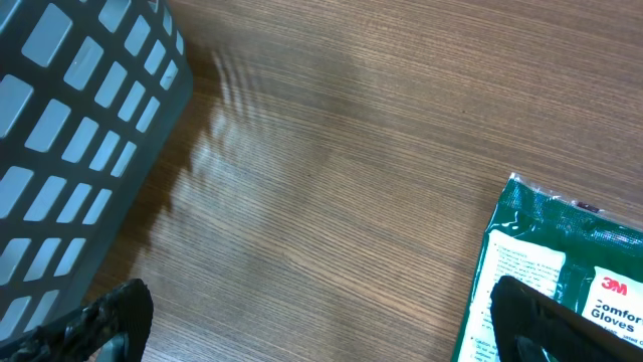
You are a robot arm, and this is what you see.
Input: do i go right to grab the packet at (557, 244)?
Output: Yes
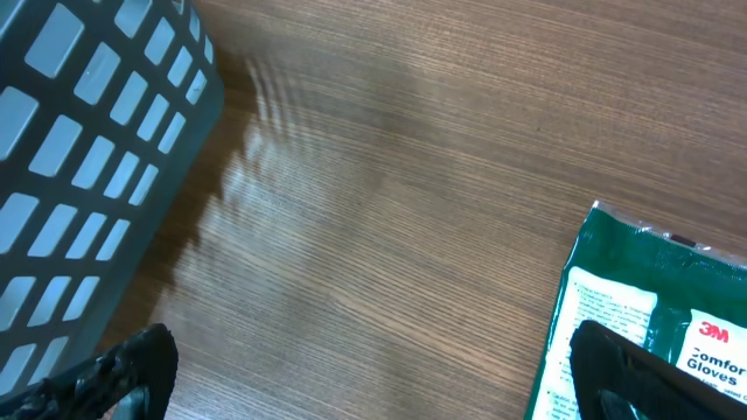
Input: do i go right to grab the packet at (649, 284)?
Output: Yes
